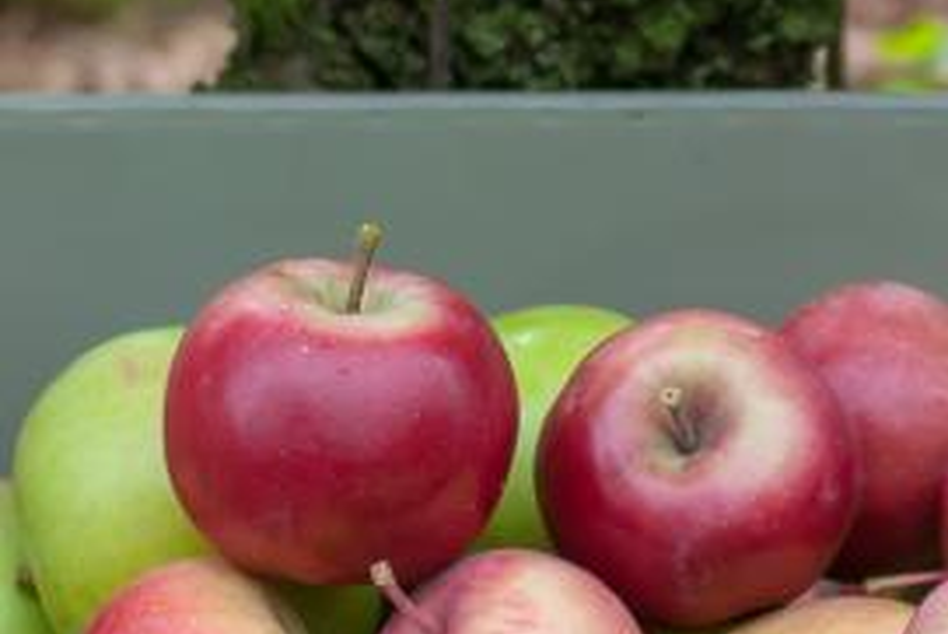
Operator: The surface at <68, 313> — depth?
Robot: 130 cm
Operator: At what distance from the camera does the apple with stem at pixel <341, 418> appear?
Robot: 109 cm
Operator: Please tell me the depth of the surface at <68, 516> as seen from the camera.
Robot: 116 cm
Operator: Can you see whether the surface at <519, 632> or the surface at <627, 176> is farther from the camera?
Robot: the surface at <627, 176>
